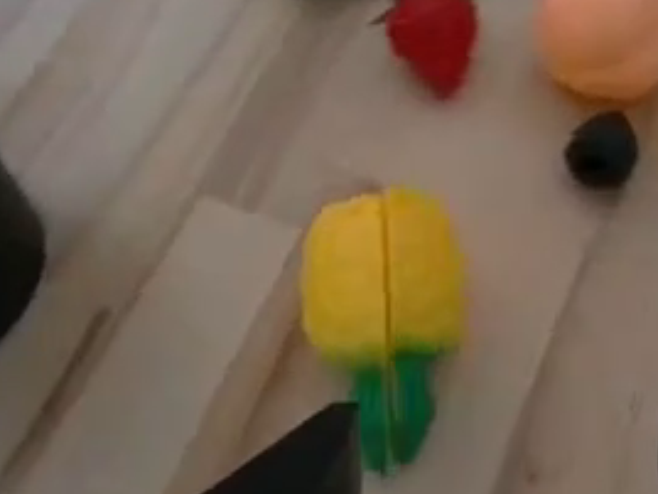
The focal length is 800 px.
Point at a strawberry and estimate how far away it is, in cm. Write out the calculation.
Position in the image: (433, 33)
Endpoints: (388, 9), (474, 36)
Size in the image = √((474 − 388)² + (36 − 9)²) = 90 px
True size ≈ 3.1 cm
Distance = focal length × true size ÷ size in the image = 800 × 3.1 ÷ 90 = 27.6 cm
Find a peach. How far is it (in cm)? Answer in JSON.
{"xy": [612, 13], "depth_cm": 24.3}
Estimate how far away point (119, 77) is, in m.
0.310
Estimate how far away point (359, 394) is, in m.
0.224
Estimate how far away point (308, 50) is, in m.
0.304
